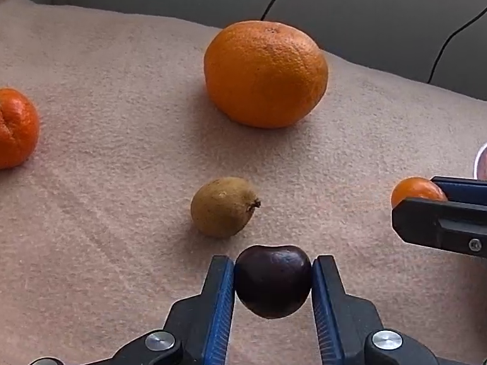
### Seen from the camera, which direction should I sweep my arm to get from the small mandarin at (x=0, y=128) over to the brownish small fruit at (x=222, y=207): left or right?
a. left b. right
b

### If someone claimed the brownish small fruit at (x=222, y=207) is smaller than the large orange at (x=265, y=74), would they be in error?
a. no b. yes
a

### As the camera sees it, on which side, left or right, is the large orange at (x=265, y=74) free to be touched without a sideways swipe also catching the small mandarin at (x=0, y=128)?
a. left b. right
b

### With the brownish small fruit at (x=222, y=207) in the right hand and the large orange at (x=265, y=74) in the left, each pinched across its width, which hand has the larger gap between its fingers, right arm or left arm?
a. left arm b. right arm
a

